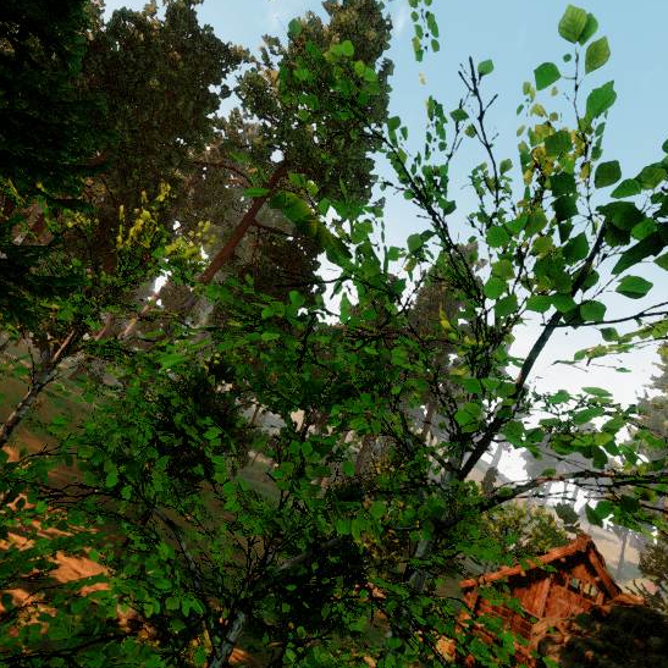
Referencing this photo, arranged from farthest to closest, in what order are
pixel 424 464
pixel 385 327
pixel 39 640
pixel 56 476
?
1. pixel 385 327
2. pixel 56 476
3. pixel 424 464
4. pixel 39 640

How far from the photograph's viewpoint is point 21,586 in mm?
9365

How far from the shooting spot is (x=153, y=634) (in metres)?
10.6

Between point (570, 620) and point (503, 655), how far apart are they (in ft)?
54.9

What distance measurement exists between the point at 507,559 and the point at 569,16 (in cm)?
630

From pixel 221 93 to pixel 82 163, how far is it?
21.0 metres

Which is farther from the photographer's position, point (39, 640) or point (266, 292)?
point (266, 292)

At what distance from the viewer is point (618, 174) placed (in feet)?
12.9

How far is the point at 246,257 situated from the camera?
77.4 m

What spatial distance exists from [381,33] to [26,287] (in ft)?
172

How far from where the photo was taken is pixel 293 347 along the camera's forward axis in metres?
5.59

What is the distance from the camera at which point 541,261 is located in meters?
5.14

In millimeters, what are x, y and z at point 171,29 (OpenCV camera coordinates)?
(-14963, -27894, 36208)

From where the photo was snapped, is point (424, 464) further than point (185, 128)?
No

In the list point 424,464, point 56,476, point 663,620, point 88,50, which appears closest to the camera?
point 424,464

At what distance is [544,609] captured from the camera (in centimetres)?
1891

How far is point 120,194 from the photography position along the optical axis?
130 ft

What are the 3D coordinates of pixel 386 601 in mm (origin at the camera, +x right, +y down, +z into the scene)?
(433, 2222, 3198)

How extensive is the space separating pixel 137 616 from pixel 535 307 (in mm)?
12986

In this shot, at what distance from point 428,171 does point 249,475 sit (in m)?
52.7

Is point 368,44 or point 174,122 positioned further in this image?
point 368,44

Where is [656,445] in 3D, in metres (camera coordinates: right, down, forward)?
(6.69, 2.32, 8.29)

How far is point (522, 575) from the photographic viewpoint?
19515mm
